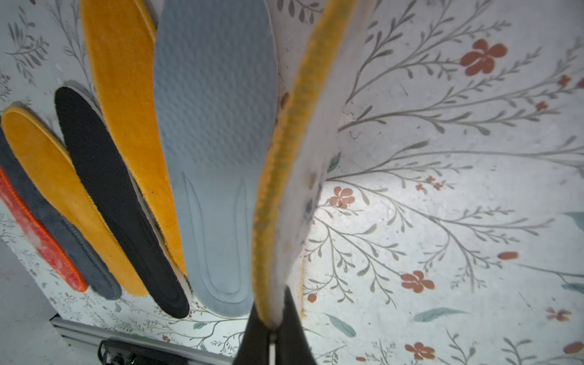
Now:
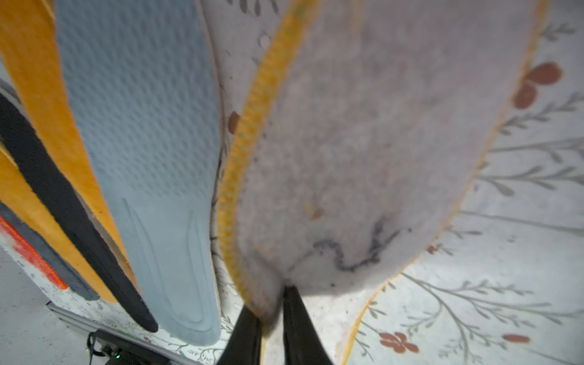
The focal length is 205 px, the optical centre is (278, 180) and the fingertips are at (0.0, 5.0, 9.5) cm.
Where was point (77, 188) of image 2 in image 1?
[133, 171]
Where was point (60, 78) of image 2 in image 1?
[147, 73]
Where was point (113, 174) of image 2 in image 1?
[178, 150]
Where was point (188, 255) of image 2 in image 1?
[236, 223]
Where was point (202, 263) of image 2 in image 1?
[246, 229]
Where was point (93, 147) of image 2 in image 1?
[166, 127]
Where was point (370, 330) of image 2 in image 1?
[393, 274]
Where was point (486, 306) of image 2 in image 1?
[482, 229]
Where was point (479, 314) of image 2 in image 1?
[478, 238]
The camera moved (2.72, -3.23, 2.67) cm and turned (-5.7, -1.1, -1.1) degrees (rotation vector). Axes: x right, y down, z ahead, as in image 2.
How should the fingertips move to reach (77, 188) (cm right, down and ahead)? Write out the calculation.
Same point in image 1: (133, 171)
Lens distortion: small
Corrected for the turn = (133, 171) rotated by (5.7, 1.1, 1.1) degrees = (138, 148)
Shift in x = 138 − 77 = 61 px
Pixels from centre = 138 − 278 = -140 px
Depth = (focal length × move right − pixels from centre × move ahead) / shift = (205 × 2.72 − (-140) × 2.67) / 61 = (557.6 − (-373.8)) / 61 = 931.4 / 61 = 15.3 cm
Right of the camera = (x − centre x) × depth / focal length = (77 − 278) × 15.3 / 205 = -15.0 cm
Down from the camera = (y − centre y) × depth / focal length = (188 − 180) × 15.3 / 205 = 0.6 cm
Offset = (right, down, depth) − fingertips = (-15.0, 0.6, 15.3) − (0.0, 5.0, 9.5) = (-15.0, -4.4, 5.8) cm
Between the fingers? no
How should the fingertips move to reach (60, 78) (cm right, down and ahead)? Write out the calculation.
Same point in image 1: (147, 73)
Lens distortion: small
Corrected for the turn = (147, 73) rotated by (5.7, 1.1, 1.1) degrees = (147, 44)
Shift in x = 147 − 60 = 87 px
Pixels from centre = 147 − 278 = -131 px
Depth = (focal length × move right − pixels from centre × move ahead) / shift = (205 × 2.72 − (-131) × 2.67) / 87 = (557.6 − (-349.77)) / 87 = 907.37 / 87 = 10.4 cm
Right of the camera ≈ -11.1 cm
Down from the camera ≈ -4.9 cm
Offset = (right, down, depth) − fingertips = (-11.1, -4.9, 10.4) − (0.0, 5.0, 9.5) = (-11.1, -9.9, 0.9) cm
Between the fingers? no
